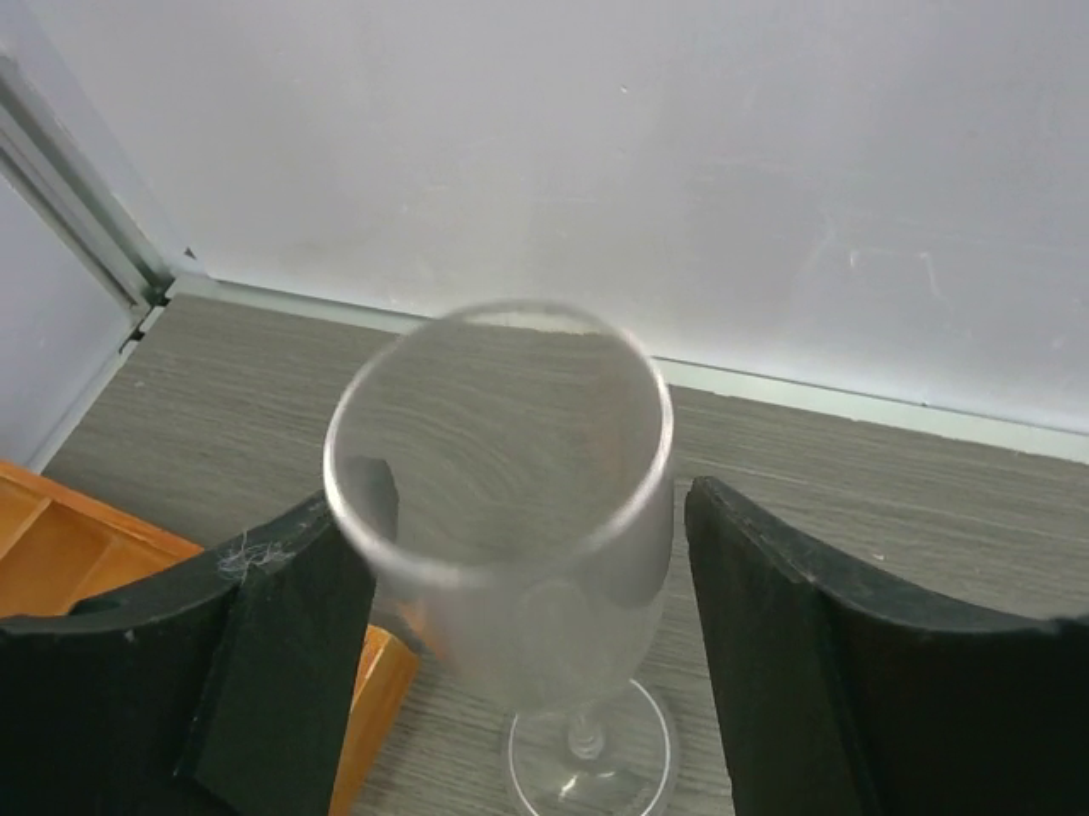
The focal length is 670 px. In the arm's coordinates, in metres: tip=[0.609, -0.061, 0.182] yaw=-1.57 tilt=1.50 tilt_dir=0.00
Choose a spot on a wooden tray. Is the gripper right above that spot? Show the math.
Wooden tray: pixel (68, 551)
Spot straight below the gripper: (559, 670)
Offset right in the image ≈ -0.223 m
Offset up in the image ≈ 0.048 m
Image right, in the arm's axes = (cos(yaw), sin(yaw)) = (cos(-1.57), sin(-1.57)) = (0.001, -1.000)
Image up, in the arm's axes = (-sin(yaw), cos(yaw)) = (1.000, 0.001)
Move = offset right · image right + offset up · image up = -0.223 · (0.001, -1.000) + 0.048 · (1.000, 0.001) = (0.048, 0.223) m
Target = tip + move = (0.609, -0.061) + (0.048, 0.223) = (0.657, 0.162) m
Distance to move = √(0.048² + 0.223²) = 0.228 m
Lined up (within 0.02 m)? 0.228 ≥ 0.02, so no
